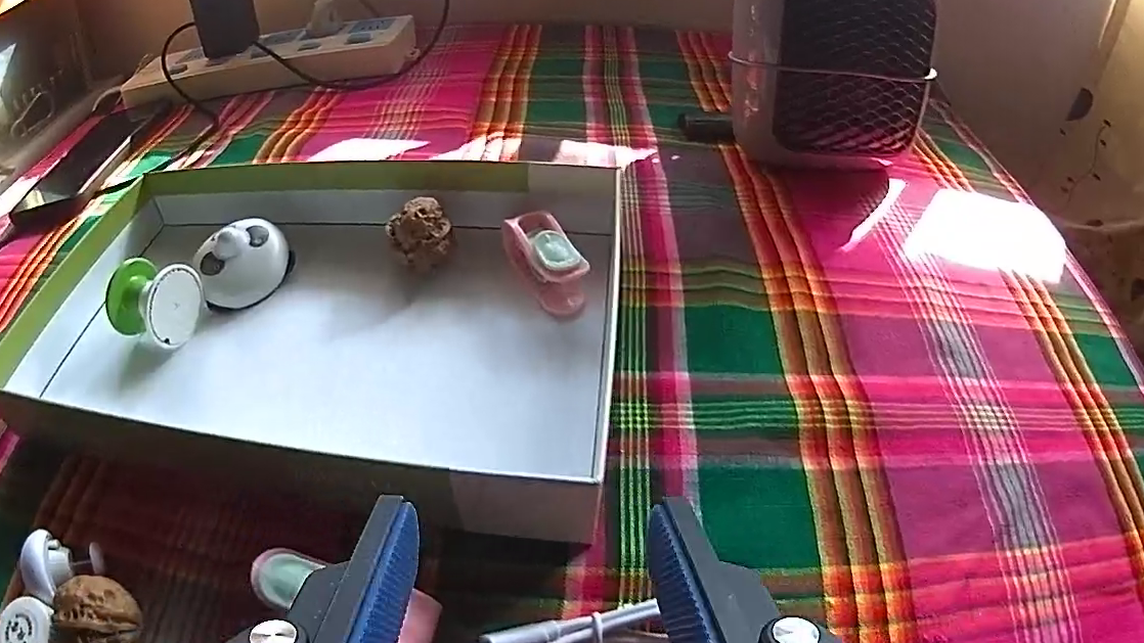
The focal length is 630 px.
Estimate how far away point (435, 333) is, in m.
0.233
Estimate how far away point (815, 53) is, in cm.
25.5
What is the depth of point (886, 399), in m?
0.203
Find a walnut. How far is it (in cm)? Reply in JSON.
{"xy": [420, 230], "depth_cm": 23.6}
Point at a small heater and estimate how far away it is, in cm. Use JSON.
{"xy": [835, 13], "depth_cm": 24.1}
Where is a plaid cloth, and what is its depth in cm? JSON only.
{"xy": [937, 447], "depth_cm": 18.8}
